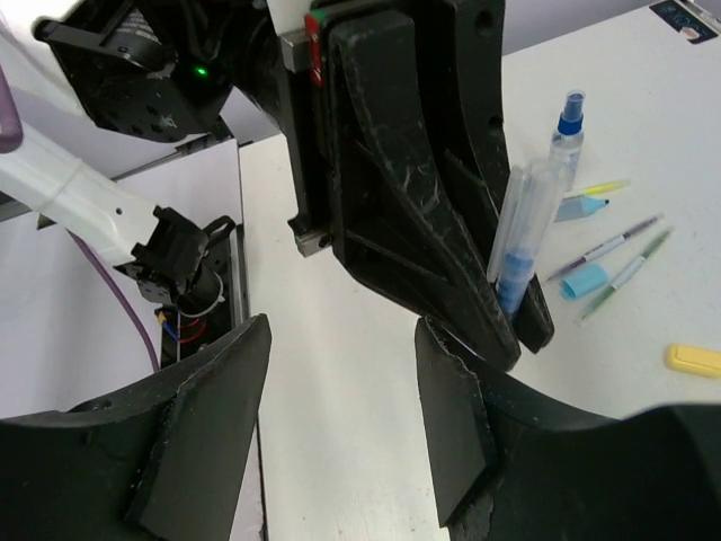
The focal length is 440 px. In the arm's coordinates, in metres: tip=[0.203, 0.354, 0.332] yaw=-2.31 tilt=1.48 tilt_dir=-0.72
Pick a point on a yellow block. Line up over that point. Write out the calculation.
Yellow block: pixel (692, 360)
Where the gripper would land: (431, 481)
Error right in the picture ≈ 0.238 m
Error up in the picture ≈ 0.086 m
Picture right, in the arm's axes = (cos(yaw), sin(yaw)) = (cos(-2.31), sin(-2.31)) = (-0.674, -0.739)
Picture up, in the arm's axes = (-sin(yaw), cos(yaw)) = (0.739, -0.674)
Move = error right * picture right + error up * picture up = 0.238 * (-0.674, -0.739) + 0.086 * (0.739, -0.674) = (-0.097, -0.234) m
New position = tip + move = (0.203, 0.354) + (-0.097, -0.234) = (0.106, 0.120) m
Distance to move = sqrt((-0.097)^2 + (-0.234)^2) = 0.253 m
Lined up before moving (within 0.02 m)? 0.253 >= 0.02, so no
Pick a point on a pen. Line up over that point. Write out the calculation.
Pen: pixel (521, 231)
Where the gripper would land: (431, 481)
Error right in the picture ≈ 0.059 m
Error up in the picture ≈ 0.013 m
Picture right, in the arm's axes = (cos(yaw), sin(yaw)) = (cos(-2.31), sin(-2.31)) = (-0.674, -0.739)
Picture up, in the arm's axes = (-sin(yaw), cos(yaw)) = (0.739, -0.674)
Move = error right * picture right + error up * picture up = 0.059 * (-0.674, -0.739) + 0.013 * (0.739, -0.674) = (-0.030, -0.052) m
New position = tip + move = (0.203, 0.354) + (-0.030, -0.052) = (0.173, 0.302) m
Distance to move = sqrt((-0.030)^2 + (-0.052)^2) = 0.060 m
Lined up before moving (within 0.02 m)? 0.060 >= 0.02, so no
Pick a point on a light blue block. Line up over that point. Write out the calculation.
Light blue block: pixel (580, 282)
Where the gripper would land: (431, 481)
Error right in the picture ≈ 0.169 m
Error up in the picture ≈ 0.177 m
Picture right, in the arm's axes = (cos(yaw), sin(yaw)) = (cos(-2.31), sin(-2.31)) = (-0.674, -0.739)
Picture up, in the arm's axes = (-sin(yaw), cos(yaw)) = (0.739, -0.674)
Move = error right * picture right + error up * picture up = 0.169 * (-0.674, -0.739) + 0.177 * (0.739, -0.674) = (0.017, -0.244) m
New position = tip + move = (0.203, 0.354) + (0.017, -0.244) = (0.220, 0.110) m
Distance to move = sqrt(0.017^2 + (-0.244)^2) = 0.245 m
Lined up before moving (within 0.02 m)? 0.245 >= 0.02, so no
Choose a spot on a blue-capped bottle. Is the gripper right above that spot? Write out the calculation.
Blue-capped bottle: pixel (567, 126)
Where the gripper would land: (431, 481)
Error right in the picture ≈ 0.174 m
Error up in the picture ≈ 0.306 m
Picture right, in the arm's axes = (cos(yaw), sin(yaw)) = (cos(-2.31), sin(-2.31)) = (-0.674, -0.739)
Picture up, in the arm's axes = (-sin(yaw), cos(yaw)) = (0.739, -0.674)
Move = error right * picture right + error up * picture up = 0.174 * (-0.674, -0.739) + 0.306 * (0.739, -0.674) = (0.109, -0.335) m
New position = tip + move = (0.203, 0.354) + (0.109, -0.335) = (0.312, 0.019) m
Distance to move = sqrt(0.109^2 + (-0.335)^2) = 0.352 m
Lined up (within 0.02 m)? 0.352 >= 0.02, so no
